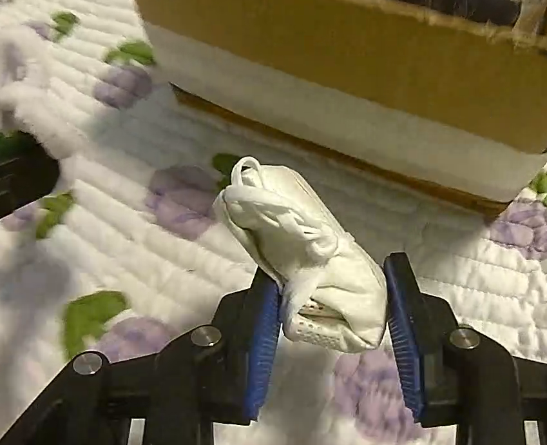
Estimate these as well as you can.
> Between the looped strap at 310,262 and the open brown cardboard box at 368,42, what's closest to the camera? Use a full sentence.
Checking the looped strap at 310,262 against the open brown cardboard box at 368,42, the one with less depth is the looped strap.
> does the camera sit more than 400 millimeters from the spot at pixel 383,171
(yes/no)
No.
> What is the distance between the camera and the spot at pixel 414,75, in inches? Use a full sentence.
In this image, the depth of the spot at pixel 414,75 is roughly 5.0 inches.
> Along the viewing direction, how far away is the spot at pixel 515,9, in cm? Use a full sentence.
The range from the camera to the spot at pixel 515,9 is 12.7 centimeters.
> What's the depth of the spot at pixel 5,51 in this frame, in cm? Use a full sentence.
Measured from the camera, the spot at pixel 5,51 is 10.6 centimeters away.
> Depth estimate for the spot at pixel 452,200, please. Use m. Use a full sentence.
The range from the camera to the spot at pixel 452,200 is 0.188 meters.
